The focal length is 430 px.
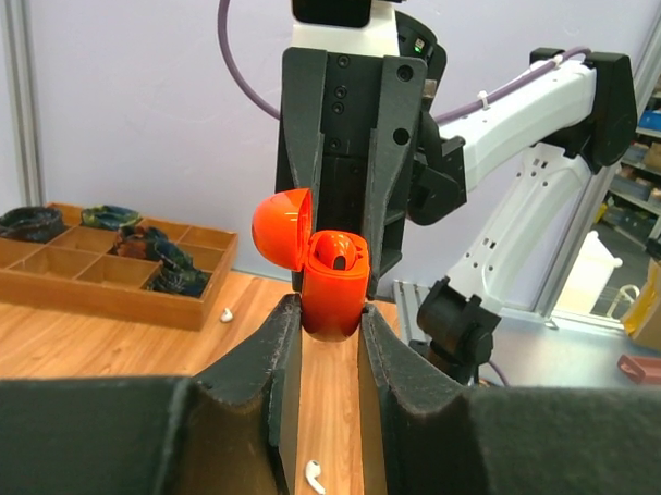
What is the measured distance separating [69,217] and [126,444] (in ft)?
2.841

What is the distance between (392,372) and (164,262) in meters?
0.572

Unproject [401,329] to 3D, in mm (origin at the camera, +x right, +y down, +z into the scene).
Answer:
(117, 135, 700)

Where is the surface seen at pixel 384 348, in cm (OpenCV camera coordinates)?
(1.3, 2.3, 9.7)

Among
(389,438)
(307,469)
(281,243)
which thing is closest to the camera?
(389,438)

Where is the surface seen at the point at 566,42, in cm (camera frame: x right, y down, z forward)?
(38.0, -32.9, 67.9)

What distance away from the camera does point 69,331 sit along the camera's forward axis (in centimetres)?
53.9

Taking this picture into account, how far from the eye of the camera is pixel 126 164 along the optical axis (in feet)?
2.640

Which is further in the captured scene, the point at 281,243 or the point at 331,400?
the point at 331,400

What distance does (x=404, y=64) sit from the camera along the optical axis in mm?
204

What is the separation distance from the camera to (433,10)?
2.217 ft

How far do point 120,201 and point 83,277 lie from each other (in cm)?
28.9

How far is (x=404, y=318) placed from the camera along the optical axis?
2.399 feet

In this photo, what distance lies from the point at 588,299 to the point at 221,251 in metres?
1.543

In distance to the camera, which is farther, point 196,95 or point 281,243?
point 196,95

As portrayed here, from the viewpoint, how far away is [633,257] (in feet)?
10.684

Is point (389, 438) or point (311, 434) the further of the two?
point (311, 434)

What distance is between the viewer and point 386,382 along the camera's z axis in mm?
78

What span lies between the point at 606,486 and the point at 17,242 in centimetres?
76.4

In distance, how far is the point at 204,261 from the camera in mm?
729

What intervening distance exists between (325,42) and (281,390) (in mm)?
184

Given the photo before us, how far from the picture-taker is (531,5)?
664 millimetres

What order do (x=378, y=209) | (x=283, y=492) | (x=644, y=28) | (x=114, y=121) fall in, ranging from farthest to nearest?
(x=114, y=121), (x=644, y=28), (x=378, y=209), (x=283, y=492)
